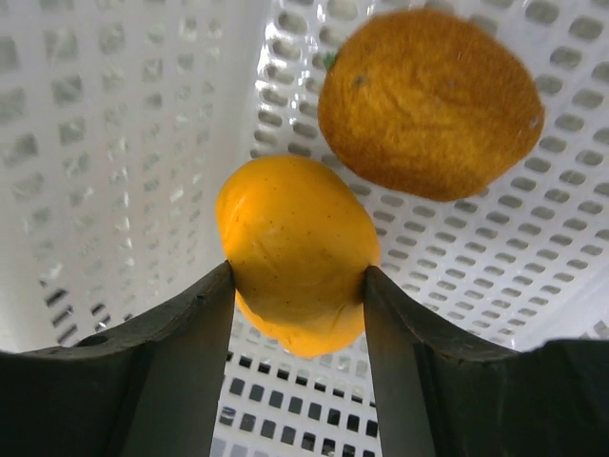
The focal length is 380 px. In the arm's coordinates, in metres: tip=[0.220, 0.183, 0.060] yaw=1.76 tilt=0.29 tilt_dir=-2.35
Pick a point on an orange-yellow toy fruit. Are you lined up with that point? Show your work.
Orange-yellow toy fruit: at (299, 235)
Going straight down, the gripper lands at: (298, 272)
Gap right in the picture ≈ 0.002 m
Gap up in the picture ≈ 0.023 m
Picture right, in the arm's axes = (cos(yaw), sin(yaw)) = (cos(1.76), sin(1.76)) = (-0.188, 0.982)
Picture up, in the arm's axes = (-sin(yaw), cos(yaw)) = (-0.982, -0.188)
Move = gap right × picture right + gap up × picture up = 0.002 × (-0.188, 0.982) + 0.023 × (-0.982, -0.188) = (-0.023, -0.002) m
Target = tip + move = (0.220, 0.183) + (-0.023, -0.002) = (0.197, 0.181) m
Distance to move = √((-0.023)² + (-0.002)²) = 0.023 m
Lined up (within 0.02 m)? 0.023 ≥ 0.02, so no
